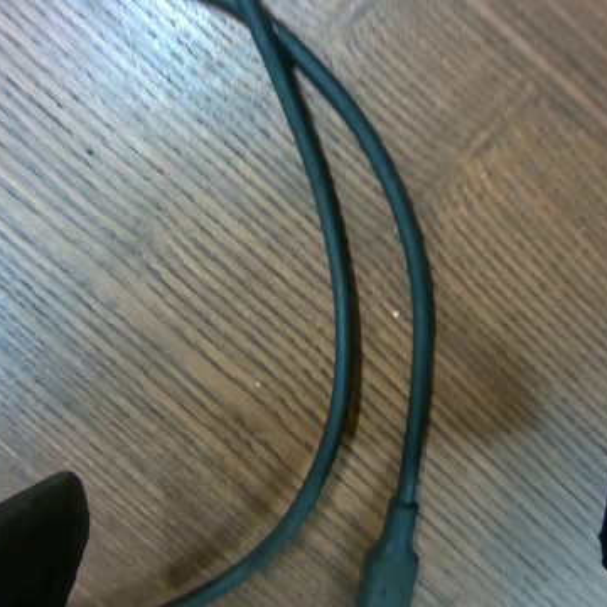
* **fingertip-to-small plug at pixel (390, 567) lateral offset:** 8 mm to the right
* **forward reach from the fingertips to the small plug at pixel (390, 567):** 11 mm
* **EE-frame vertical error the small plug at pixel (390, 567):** 29 mm down
